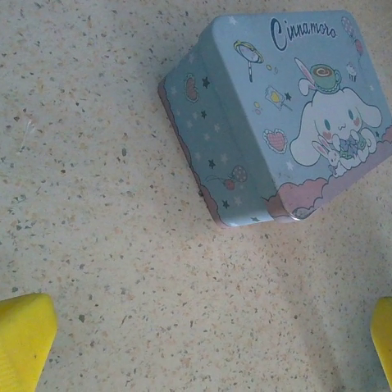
The fingertips would come level with the blue-grey cartoon tin box at (290, 113) after a forward move of 13.6 centimeters.
The horizontal offset in the image from the tool tip to the blue-grey cartoon tin box at (290, 113) is 4.8 centimeters to the right.
The vertical component of the blue-grey cartoon tin box at (290, 113)'s offset from the gripper axis, in the wrist image, is 2.7 centimeters up.
